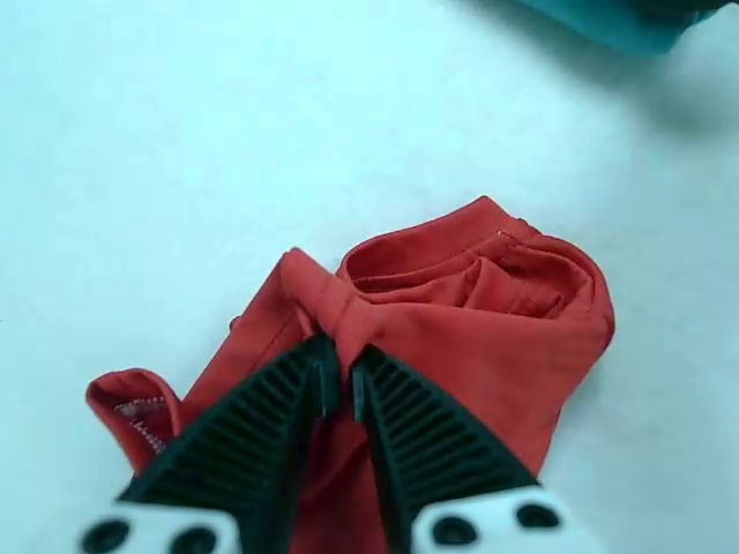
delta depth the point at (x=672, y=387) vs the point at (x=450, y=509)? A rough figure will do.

about 106 mm

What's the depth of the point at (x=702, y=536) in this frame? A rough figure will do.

about 179 mm

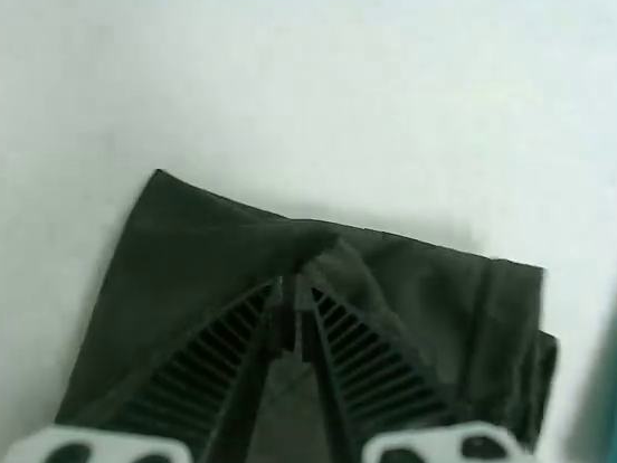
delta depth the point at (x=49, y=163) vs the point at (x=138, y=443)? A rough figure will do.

about 140 mm

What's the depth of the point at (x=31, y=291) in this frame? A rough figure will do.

about 211 mm

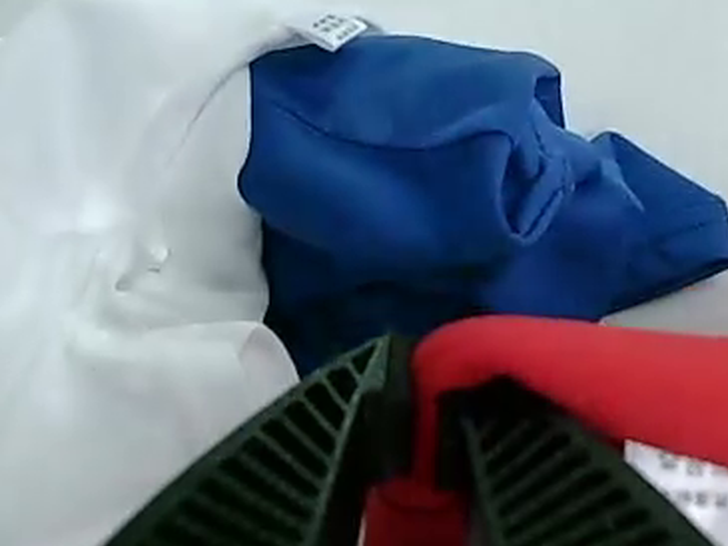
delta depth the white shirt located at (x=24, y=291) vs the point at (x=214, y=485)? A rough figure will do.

about 102 mm

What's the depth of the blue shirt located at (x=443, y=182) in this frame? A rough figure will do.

about 187 mm

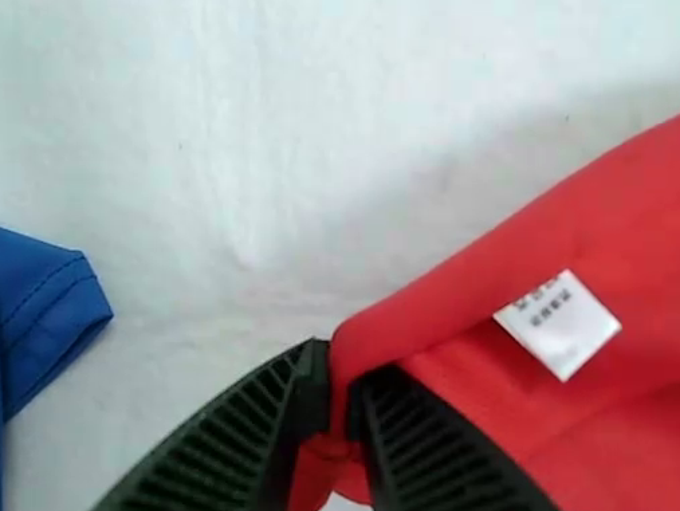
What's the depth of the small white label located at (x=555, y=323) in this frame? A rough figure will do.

about 126 mm

